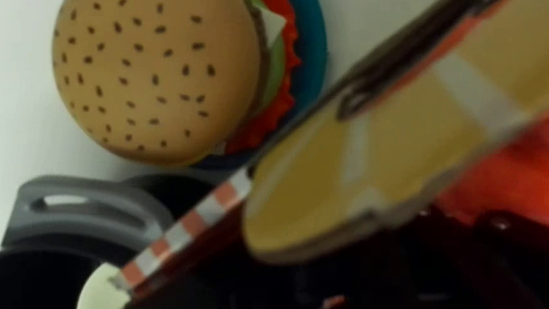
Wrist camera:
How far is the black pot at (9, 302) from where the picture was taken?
16.5 cm

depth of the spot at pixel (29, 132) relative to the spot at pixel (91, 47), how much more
9.4 cm

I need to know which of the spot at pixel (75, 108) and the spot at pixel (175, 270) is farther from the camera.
the spot at pixel (75, 108)

